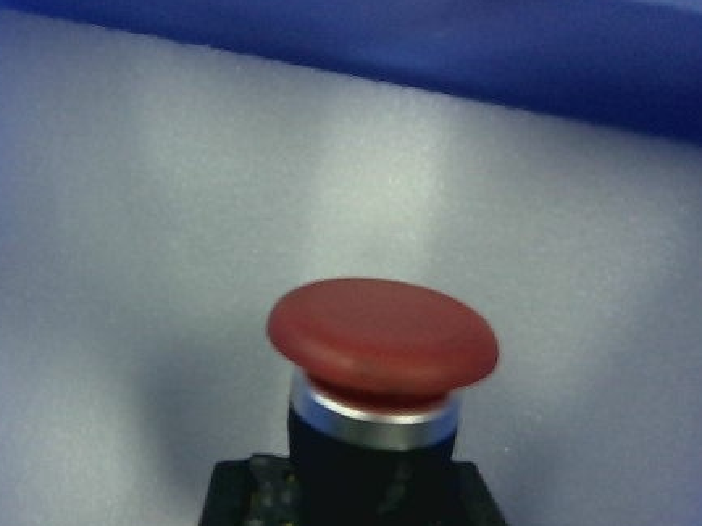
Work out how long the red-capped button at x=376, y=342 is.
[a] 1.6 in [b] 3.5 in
[a] 1.6 in
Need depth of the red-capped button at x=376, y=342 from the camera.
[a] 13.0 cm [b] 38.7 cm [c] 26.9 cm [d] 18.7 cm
[a] 13.0 cm
